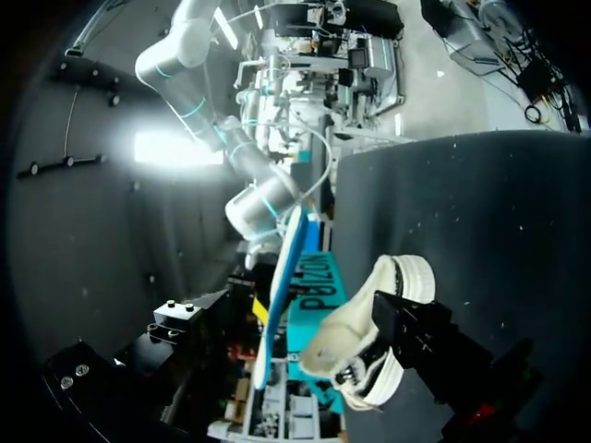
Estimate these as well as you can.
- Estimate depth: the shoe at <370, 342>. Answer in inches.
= 6.4
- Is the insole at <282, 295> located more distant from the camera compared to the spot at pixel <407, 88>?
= No.
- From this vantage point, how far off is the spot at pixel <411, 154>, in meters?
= 0.212
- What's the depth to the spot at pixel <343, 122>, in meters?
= 2.857
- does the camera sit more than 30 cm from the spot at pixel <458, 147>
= No.
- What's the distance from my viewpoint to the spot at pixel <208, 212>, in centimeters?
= 427.1
